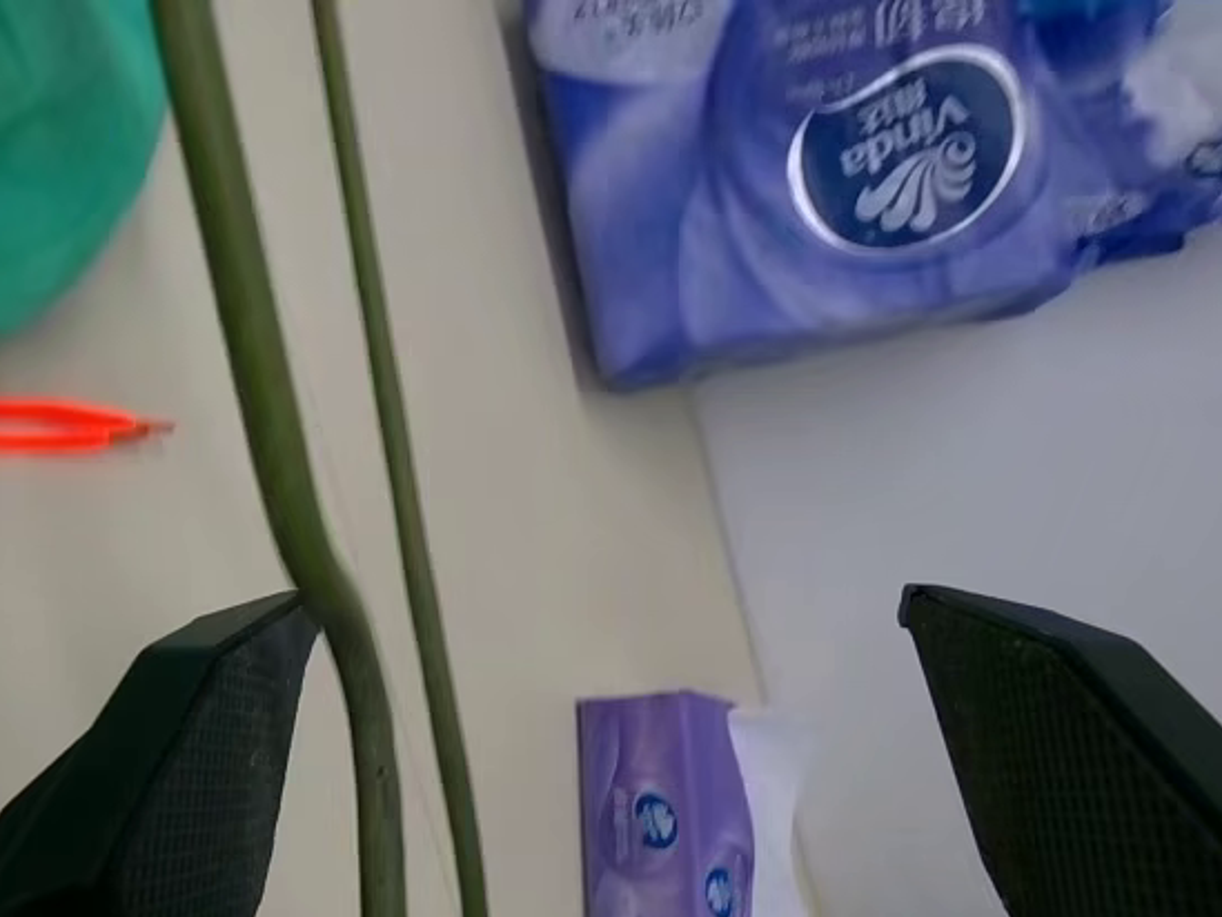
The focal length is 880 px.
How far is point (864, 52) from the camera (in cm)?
43.6
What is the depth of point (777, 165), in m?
0.443
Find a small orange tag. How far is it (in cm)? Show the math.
Position in the image: (14, 426)
Endpoints: (24, 397), (24, 452)
Apparent size = 452 - 397 = 55 px
Real size ≈ 1.4 cm
Depth = focal length * real size / apparent size = 880 * 1.4 / 55 = 22.4 cm
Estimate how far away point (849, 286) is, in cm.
44.4
